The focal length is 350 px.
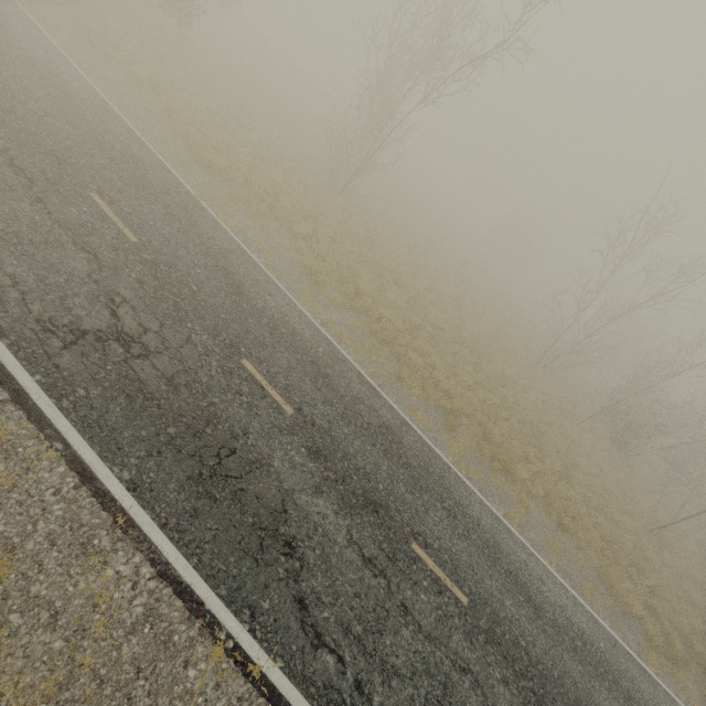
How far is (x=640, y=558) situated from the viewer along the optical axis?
576 inches

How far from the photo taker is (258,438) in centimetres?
744

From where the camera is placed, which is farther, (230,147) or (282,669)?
(230,147)

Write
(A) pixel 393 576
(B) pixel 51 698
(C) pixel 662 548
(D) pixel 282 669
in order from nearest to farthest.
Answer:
(B) pixel 51 698
(D) pixel 282 669
(A) pixel 393 576
(C) pixel 662 548

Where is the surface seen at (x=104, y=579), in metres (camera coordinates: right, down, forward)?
(-3.43, 3.13, 4.87)

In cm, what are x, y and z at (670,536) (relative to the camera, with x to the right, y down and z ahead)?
(1686, 976, 1877)

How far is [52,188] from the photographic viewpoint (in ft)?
27.4

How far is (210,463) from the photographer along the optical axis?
21.4 ft

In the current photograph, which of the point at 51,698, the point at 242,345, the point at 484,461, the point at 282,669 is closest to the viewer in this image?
the point at 51,698

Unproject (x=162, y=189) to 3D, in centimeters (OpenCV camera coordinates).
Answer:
(-598, -515, 1109)

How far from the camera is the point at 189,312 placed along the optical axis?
8453 millimetres

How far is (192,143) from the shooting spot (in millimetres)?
13797

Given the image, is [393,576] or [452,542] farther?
[452,542]

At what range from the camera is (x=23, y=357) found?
230 inches

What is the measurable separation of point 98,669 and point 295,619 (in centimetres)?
265

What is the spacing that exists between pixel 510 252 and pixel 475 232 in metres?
6.24

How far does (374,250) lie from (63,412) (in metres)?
16.2

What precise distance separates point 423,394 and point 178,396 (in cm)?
870

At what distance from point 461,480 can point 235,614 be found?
7.65m

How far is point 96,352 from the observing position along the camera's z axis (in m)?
6.57

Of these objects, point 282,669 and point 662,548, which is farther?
point 662,548

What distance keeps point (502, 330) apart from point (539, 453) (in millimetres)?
11626
